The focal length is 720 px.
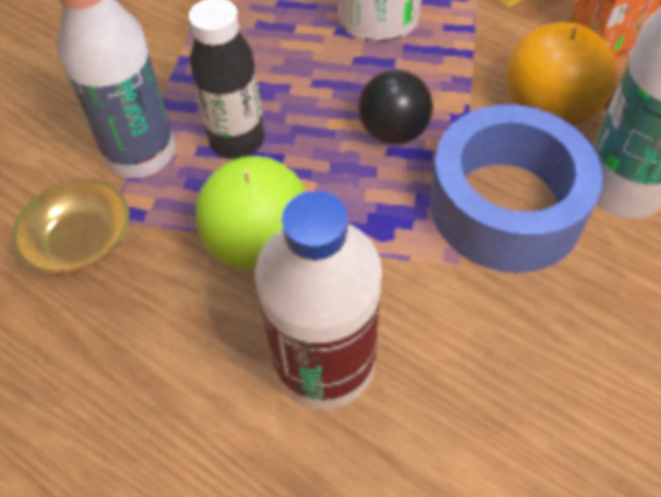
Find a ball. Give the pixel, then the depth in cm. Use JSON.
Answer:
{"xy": [395, 107], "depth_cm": 50.5}

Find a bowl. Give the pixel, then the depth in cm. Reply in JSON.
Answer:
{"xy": [71, 226], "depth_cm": 51.2}

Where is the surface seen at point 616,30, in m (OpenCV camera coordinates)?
(0.229, -0.174, 0.558)

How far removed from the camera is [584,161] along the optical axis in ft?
1.566

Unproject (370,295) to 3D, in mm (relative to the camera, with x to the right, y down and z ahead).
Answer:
(20, 22, 358)

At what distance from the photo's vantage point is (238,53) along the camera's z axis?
1.539 feet

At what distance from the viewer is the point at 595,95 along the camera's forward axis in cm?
50.6

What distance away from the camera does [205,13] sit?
453 millimetres

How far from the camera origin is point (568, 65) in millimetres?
498

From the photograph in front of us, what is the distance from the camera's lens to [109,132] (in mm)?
496

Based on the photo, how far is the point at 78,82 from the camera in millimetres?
458

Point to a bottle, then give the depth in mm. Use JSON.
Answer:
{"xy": [111, 74], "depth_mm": 450}

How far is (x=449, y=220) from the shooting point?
0.482 meters
